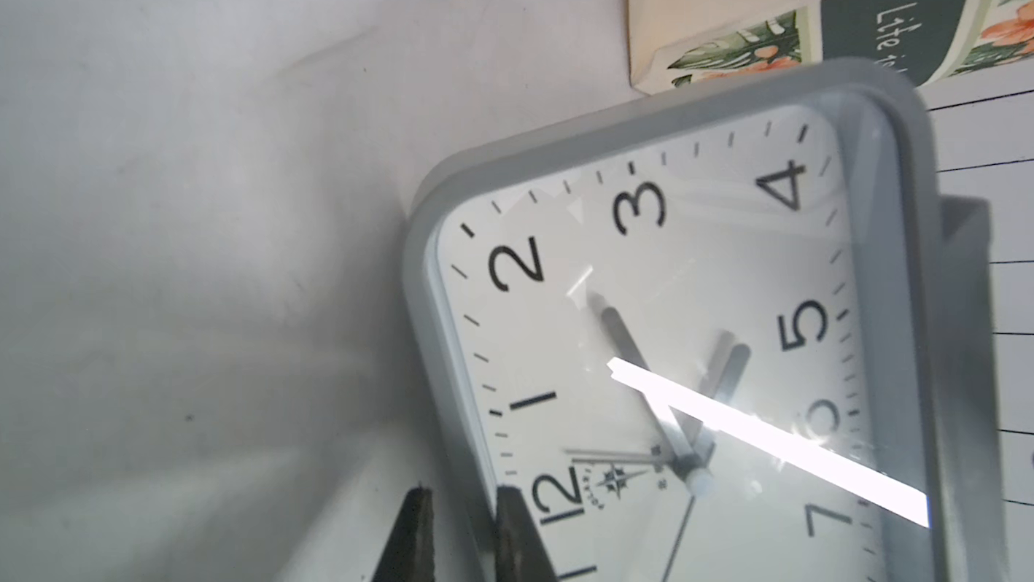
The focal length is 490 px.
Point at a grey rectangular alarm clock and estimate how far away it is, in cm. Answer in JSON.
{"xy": [722, 233], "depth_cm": 9.9}
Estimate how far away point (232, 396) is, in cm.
8.4
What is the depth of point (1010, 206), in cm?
42.7
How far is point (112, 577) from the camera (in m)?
0.07
